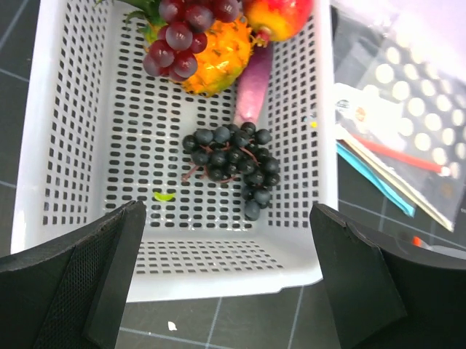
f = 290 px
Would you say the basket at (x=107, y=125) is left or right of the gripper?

left

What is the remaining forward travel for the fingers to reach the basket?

roughly 6.4 inches

